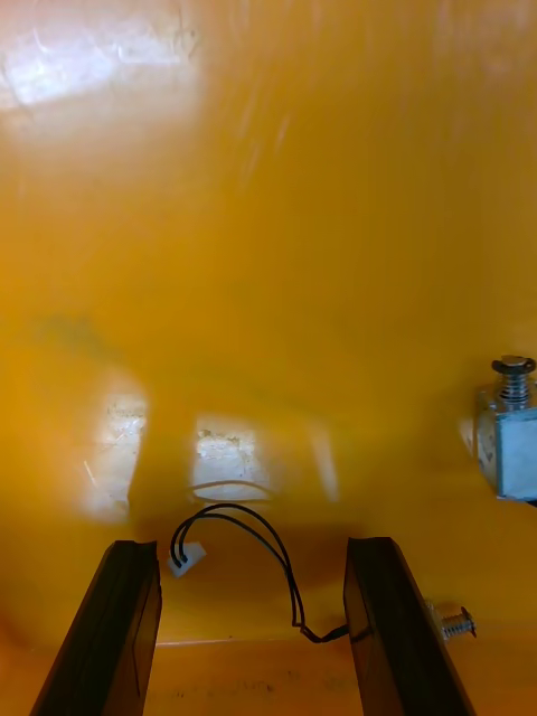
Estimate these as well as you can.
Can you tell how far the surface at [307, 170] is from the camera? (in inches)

2.6 in from the camera.

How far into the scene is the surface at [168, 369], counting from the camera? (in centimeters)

Somewhere near 8.4 cm.

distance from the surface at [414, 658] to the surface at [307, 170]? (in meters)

0.082 m

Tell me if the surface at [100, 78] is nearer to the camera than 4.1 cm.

no

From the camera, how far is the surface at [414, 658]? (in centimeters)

Roughly 7.3 cm from the viewpoint.

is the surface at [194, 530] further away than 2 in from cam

yes

